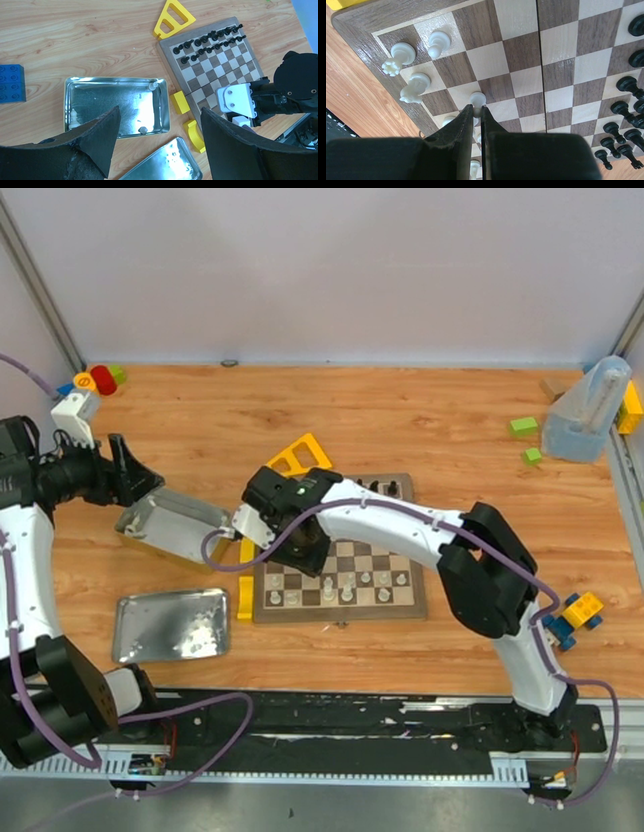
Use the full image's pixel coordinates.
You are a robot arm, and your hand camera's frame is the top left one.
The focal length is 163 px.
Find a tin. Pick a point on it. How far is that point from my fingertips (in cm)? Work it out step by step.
Where the fingertips would meet: pixel (160, 110), depth ≈ 14.9 cm
Tin: pixel (71, 86), depth ≈ 31.7 cm
Ahead = object depth − fingertip depth = 31.7 − 14.9 = 16.8 cm
Right of the fingertips ≈ -17.5 cm
Down from the fingertips ≈ -2.7 cm
Total distance = √(ahead² + right² + down²) = √(16.8² + (-17.5)² + (-2.7)²) = 24.4 cm
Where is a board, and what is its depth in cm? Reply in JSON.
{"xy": [221, 64], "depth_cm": 44.1}
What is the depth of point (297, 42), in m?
0.650
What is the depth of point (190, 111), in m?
0.386
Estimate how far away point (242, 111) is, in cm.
24.6
